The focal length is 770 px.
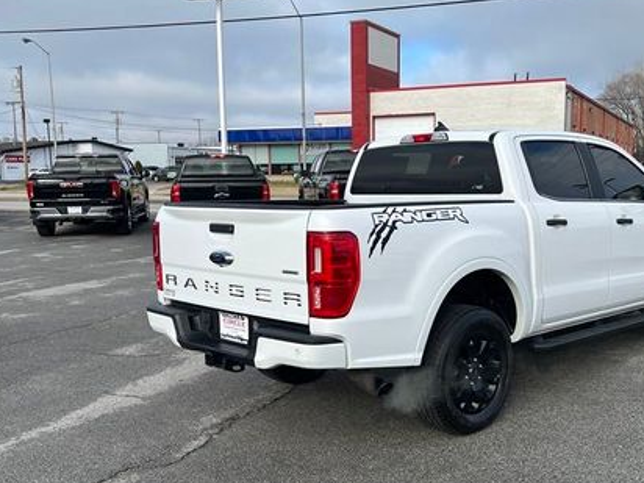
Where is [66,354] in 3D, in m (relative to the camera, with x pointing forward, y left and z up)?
(7.00, 2.29, -1.02)

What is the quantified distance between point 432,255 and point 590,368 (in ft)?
8.48

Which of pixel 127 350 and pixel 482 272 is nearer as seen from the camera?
pixel 482 272

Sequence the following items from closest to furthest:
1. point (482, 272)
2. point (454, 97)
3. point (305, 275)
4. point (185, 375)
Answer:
point (305, 275)
point (482, 272)
point (185, 375)
point (454, 97)

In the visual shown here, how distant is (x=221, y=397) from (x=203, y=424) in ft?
1.83

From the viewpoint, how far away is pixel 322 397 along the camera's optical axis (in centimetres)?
545

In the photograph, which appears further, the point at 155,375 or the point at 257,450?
the point at 155,375

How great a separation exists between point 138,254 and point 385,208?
36.3 feet

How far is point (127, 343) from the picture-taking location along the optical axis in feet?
24.2

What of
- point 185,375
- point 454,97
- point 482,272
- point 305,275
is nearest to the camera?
point 305,275

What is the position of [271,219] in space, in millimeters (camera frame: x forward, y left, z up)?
(4202, 273, 117)

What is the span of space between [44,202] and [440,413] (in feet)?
47.3

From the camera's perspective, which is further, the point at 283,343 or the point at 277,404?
the point at 277,404

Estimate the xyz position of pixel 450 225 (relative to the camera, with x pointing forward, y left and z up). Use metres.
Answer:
(4.40, -0.74, 0.09)

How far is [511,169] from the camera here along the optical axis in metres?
5.15

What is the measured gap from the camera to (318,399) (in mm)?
5420

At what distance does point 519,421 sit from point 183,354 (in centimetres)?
323

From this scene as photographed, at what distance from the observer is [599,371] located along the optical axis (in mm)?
6012

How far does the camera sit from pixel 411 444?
14.9 ft

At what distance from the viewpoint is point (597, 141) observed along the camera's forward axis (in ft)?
19.9

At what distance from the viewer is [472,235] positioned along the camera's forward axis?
14.8 feet

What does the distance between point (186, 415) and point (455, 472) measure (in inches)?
78.1

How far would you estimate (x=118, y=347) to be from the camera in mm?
7203
